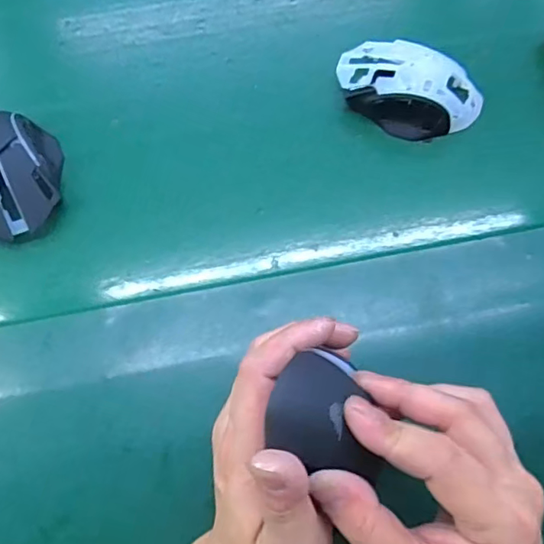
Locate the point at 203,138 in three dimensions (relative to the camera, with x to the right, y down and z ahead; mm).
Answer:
(-55, -108, 432)

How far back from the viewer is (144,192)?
418 mm

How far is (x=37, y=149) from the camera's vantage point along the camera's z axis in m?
0.40

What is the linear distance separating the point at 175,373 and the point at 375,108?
0.845ft

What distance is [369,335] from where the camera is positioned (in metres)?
0.37

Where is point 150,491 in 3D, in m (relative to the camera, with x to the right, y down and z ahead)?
(-0.078, 0.142, 0.345)

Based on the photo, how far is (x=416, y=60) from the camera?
1.385ft

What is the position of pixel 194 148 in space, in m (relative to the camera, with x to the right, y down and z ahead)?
(-0.062, -0.099, 0.429)

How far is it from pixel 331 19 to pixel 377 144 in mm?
129

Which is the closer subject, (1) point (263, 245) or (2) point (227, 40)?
(1) point (263, 245)

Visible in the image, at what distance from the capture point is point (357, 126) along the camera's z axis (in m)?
0.44

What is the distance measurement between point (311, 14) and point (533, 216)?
0.26m

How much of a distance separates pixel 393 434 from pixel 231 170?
0.26 metres

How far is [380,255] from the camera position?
0.40m

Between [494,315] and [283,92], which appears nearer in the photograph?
[494,315]

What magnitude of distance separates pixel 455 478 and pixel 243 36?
394 mm

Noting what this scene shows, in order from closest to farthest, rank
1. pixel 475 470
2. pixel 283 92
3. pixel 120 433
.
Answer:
pixel 475 470
pixel 120 433
pixel 283 92

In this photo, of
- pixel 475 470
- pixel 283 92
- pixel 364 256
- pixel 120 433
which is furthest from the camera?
pixel 283 92

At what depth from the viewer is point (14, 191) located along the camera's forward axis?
0.39m

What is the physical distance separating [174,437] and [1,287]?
171 millimetres

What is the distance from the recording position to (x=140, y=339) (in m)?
0.37

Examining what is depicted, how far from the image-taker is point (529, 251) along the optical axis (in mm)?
397

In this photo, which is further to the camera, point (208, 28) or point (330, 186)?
point (208, 28)
